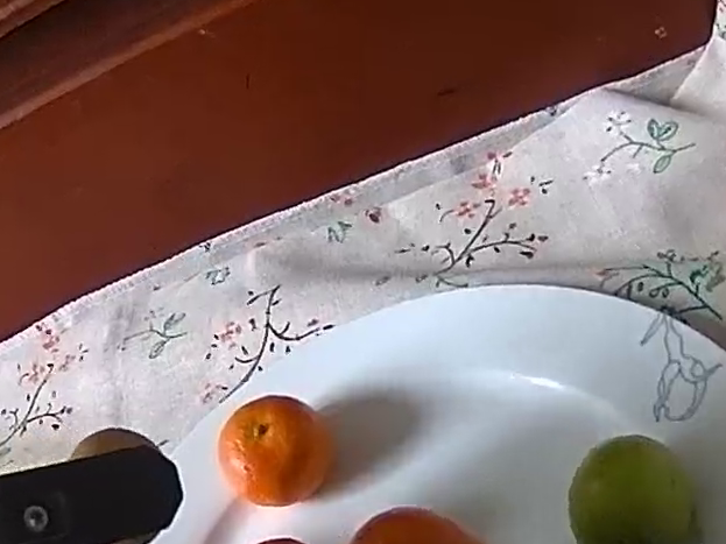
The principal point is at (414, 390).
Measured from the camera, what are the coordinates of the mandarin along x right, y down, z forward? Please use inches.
(-1.6, 0.9, 9.6)
